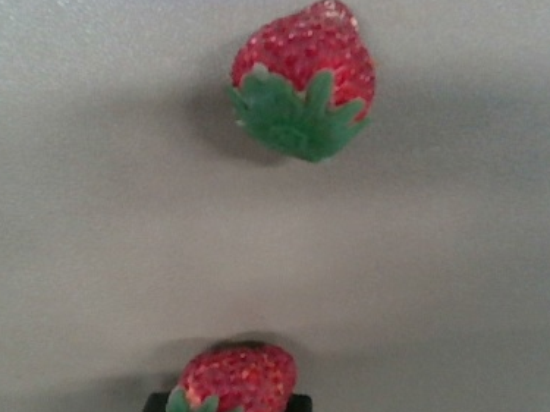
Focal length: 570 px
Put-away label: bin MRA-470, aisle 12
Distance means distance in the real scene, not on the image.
Prompt: Based on this photo, what's the distance between point <222, 409> and point <184, 411>? Say it as you would aloud.
Response: One centimetre.

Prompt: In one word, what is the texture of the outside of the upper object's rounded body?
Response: Bumpy

Prompt: Could you estimate how far point <342, 315> is from the camera? Say it as you would aloud.
Response: Sixteen centimetres.

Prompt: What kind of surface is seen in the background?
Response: A plain grey surface

Prompt: Depth to the strawberry at <228, 406>, please. Say it as you would aloud.
Response: Thirteen centimetres.

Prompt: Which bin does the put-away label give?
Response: MRA-470

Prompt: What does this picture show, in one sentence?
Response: Two strawberries with leafy caps, one near the top and one partly cut off at the bottom, on a plain grey surface.

Prompt: Report the point-to-point distance between point <342, 315> and the strawberry at <228, 406>. Say it as you would aloud.
Response: Four centimetres.

